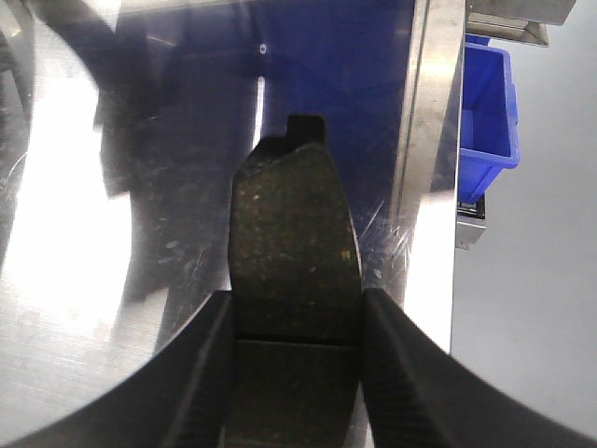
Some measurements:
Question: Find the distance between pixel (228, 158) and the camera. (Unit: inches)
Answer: ~15.4 inches.

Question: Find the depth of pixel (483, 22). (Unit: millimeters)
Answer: ~603 millimeters.

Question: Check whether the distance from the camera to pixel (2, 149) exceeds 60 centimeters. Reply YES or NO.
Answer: NO.

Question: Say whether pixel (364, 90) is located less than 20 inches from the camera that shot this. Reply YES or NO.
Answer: YES.

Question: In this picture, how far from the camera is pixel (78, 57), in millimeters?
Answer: ~483 millimeters.

